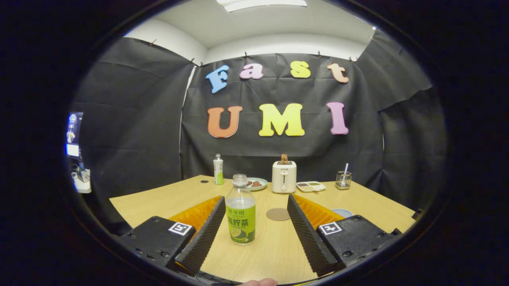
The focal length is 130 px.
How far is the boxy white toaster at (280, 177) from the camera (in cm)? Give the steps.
Actual size ~ 11.8 cm
Endpoints: (272, 177), (296, 177)
Size in the image = 296 - 272 = 24 px
Depth = focal length * actual size / size in the image = 130 * 11.8 / 24 = 63.9 cm
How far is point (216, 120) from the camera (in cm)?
101.1
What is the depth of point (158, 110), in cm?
75.5
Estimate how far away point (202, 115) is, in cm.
102.7
